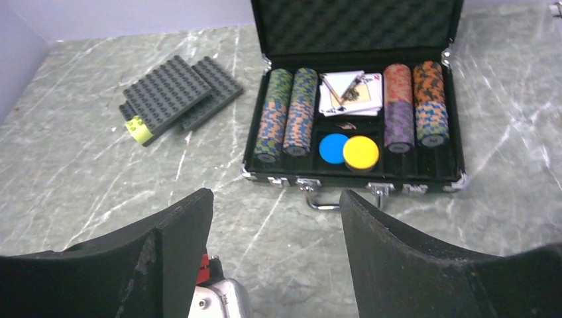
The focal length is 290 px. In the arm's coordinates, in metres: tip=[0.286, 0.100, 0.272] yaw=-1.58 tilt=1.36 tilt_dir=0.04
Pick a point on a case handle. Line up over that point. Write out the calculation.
Case handle: at (309, 185)
Going straight down, the gripper lands at: (330, 264)
Error right in the image ≈ -0.018 m
Error up in the image ≈ 0.099 m
Image right, in the arm's axes = (cos(yaw), sin(yaw)) = (cos(-1.58), sin(-1.58)) = (-0.009, -1.000)
Image up, in the arm's axes = (-sin(yaw), cos(yaw)) = (1.000, -0.009)
Move = error right × image right + error up × image up = -0.018 × (-0.009, -1.000) + 0.099 × (1.000, -0.009) = (0.099, 0.017) m
New position = tip + move = (0.286, 0.100) + (0.099, 0.017) = (0.385, 0.117) m
Length of the move = √(0.099² + 0.017²) = 0.100 m
Lined up before the move (within 0.02 m)? 0.100 ≥ 0.02, so no
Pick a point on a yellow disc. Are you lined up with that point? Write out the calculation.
Yellow disc: at (362, 155)
Going straight down, the gripper lands at: (330, 264)
Error right in the image ≈ 0.058 m
Error up in the image ≈ 0.143 m
Image right, in the arm's axes = (cos(yaw), sin(yaw)) = (cos(-1.58), sin(-1.58)) = (-0.009, -1.000)
Image up, in the arm's axes = (-sin(yaw), cos(yaw)) = (1.000, -0.009)
Move = error right × image right + error up × image up = 0.058 × (-0.009, -1.000) + 0.143 × (1.000, -0.009) = (0.142, -0.059) m
New position = tip + move = (0.286, 0.100) + (0.142, -0.059) = (0.428, 0.041) m
Length of the move = √(0.142² + (-0.059)²) = 0.154 m
Lined up (within 0.02 m)? 0.154 ≥ 0.02, so no
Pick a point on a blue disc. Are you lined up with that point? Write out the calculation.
Blue disc: at (334, 140)
Going straight down, the gripper lands at: (330, 264)
Error right in the image ≈ 0.020 m
Error up in the image ≈ 0.175 m
Image right, in the arm's axes = (cos(yaw), sin(yaw)) = (cos(-1.58), sin(-1.58)) = (-0.009, -1.000)
Image up, in the arm's axes = (-sin(yaw), cos(yaw)) = (1.000, -0.009)
Move = error right × image right + error up × image up = 0.020 × (-0.009, -1.000) + 0.175 × (1.000, -0.009) = (0.175, -0.022) m
New position = tip + move = (0.286, 0.100) + (0.175, -0.022) = (0.461, 0.078) m
Length of the move = √(0.175² + (-0.022)²) = 0.176 m
Lined up (within 0.02 m)? 0.176 ≥ 0.02, so no
